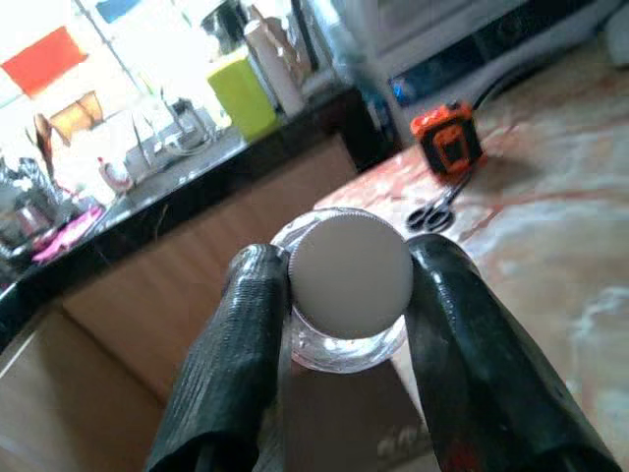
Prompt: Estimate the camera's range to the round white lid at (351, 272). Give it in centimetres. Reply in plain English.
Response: Looking through the camera, the round white lid at (351, 272) is about 9.0 cm away.

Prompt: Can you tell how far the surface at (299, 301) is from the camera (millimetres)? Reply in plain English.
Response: From where the picture was taken, the surface at (299, 301) is about 89 mm away.

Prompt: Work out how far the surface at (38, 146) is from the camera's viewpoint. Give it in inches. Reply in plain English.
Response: In camera coordinates, the surface at (38, 146) has a depth of 52.4 in.

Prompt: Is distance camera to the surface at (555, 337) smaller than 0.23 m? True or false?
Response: false

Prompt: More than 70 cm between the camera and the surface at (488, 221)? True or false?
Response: false

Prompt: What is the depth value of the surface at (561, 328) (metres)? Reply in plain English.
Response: The range from the camera to the surface at (561, 328) is 0.303 m.

